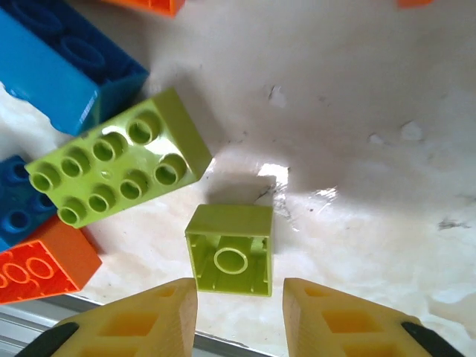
[request] Am I, at my fingertips, closer than 0.05 metres to the upturned lime brick @ (x=230, y=260)?
[reply] yep
